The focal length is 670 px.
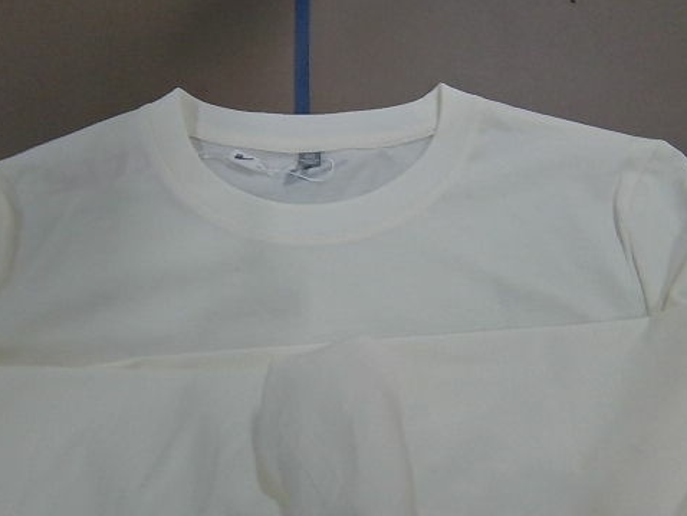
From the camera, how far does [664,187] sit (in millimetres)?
402

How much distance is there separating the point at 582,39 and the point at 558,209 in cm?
12.9

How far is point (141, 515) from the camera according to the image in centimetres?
33.1

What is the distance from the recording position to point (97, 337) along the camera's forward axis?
36.6cm

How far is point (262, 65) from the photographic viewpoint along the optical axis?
435 mm

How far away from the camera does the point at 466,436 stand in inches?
13.69

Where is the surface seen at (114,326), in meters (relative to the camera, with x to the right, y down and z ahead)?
(-0.126, 0.038, 0.368)

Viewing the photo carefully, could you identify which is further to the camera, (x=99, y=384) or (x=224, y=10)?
(x=224, y=10)

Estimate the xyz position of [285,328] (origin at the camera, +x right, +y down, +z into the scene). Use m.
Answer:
(-0.032, 0.039, 0.369)

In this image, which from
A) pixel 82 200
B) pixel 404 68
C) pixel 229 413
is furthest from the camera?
pixel 404 68

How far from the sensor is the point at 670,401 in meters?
0.35

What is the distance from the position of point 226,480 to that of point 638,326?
0.24m

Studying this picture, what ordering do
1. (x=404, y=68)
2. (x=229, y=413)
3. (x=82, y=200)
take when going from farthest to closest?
(x=404, y=68) > (x=82, y=200) > (x=229, y=413)

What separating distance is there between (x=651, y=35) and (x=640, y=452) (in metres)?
0.27

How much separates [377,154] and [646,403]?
0.672 ft

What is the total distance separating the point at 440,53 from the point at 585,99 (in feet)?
0.32

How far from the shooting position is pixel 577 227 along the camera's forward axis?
392 mm

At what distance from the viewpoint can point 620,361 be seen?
1.190ft

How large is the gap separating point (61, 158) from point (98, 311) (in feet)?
0.34

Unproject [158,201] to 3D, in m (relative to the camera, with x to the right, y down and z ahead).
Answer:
(-0.110, -0.034, 0.398)

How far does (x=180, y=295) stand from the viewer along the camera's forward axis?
37.6 cm

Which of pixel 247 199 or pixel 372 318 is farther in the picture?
pixel 247 199
